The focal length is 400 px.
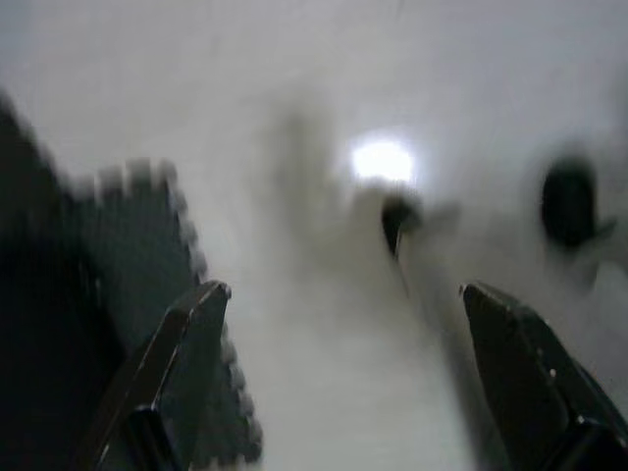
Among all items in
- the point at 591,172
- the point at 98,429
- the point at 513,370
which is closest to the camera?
the point at 98,429

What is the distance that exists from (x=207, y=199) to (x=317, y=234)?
17.9cm

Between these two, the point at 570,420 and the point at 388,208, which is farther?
the point at 388,208

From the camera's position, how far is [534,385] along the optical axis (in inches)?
3.02

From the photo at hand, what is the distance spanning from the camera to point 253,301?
0.65 metres

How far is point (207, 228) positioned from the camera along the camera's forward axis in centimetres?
62.9

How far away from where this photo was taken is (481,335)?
102 mm

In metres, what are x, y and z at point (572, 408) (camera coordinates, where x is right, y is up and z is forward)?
(0.043, -0.030, 0.067)

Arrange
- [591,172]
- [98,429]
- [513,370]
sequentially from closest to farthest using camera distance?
[98,429] → [513,370] → [591,172]

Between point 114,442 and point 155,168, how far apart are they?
0.61 meters

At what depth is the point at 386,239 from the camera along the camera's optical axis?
1.983 feet

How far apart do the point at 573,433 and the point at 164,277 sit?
0.64 metres

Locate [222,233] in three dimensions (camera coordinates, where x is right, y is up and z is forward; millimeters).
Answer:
(-147, 1, 627)

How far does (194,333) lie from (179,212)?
1.872 ft

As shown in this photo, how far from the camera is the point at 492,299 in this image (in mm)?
97

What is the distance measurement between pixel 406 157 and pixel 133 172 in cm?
42.0

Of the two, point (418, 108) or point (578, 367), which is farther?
point (418, 108)

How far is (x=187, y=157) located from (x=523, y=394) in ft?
1.98

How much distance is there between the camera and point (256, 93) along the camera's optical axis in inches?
22.88

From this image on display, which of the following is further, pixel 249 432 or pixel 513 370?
pixel 249 432

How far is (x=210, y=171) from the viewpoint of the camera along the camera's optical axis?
0.61m

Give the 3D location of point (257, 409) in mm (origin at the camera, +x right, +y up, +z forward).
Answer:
(-101, -302, 685)

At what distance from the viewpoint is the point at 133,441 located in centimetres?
6.8
